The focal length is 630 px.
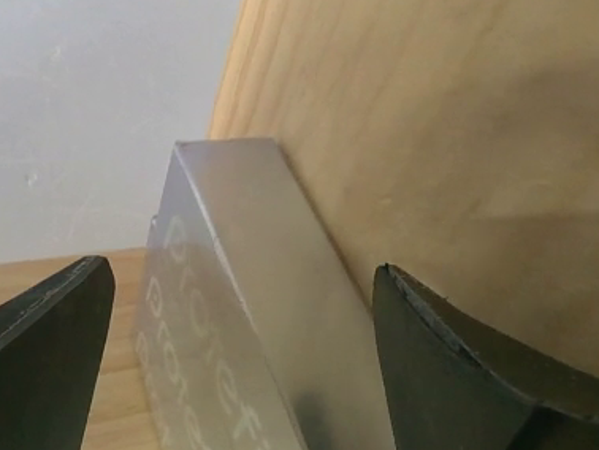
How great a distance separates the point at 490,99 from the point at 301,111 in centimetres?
8.5

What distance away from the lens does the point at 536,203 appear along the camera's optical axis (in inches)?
5.13

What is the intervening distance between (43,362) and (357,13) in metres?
0.126

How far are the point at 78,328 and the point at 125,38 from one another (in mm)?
322

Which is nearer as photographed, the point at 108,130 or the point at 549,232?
the point at 549,232

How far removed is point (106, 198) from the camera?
1.361 ft

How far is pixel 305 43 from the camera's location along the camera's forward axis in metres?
0.205

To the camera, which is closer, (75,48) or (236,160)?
(236,160)

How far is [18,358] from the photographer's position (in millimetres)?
94

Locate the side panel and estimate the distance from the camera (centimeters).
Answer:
[518,56], 13.0 centimeters

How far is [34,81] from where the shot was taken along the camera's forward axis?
0.379 meters

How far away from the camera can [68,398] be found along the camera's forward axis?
0.391 ft

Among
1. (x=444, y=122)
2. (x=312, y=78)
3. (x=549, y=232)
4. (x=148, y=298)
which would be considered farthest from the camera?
(x=148, y=298)

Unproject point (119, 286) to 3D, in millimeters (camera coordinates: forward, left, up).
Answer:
(320, 94, -32)

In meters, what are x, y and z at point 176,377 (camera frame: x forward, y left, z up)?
(0.237, 0.047, -0.058)

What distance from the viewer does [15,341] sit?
92 mm

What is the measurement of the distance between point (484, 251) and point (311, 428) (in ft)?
0.197

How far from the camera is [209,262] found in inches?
7.63
